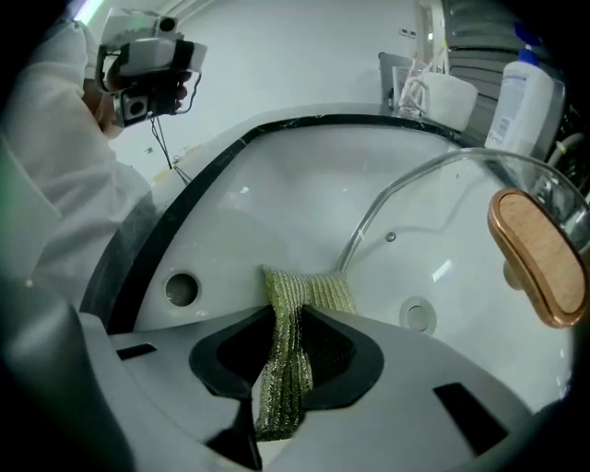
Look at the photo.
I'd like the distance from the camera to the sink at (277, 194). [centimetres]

19.9 centimetres

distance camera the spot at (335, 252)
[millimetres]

171 millimetres

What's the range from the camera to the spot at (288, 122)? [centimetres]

16.6 centimetres

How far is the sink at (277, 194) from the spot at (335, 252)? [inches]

4.5 inches

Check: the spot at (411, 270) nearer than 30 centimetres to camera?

yes

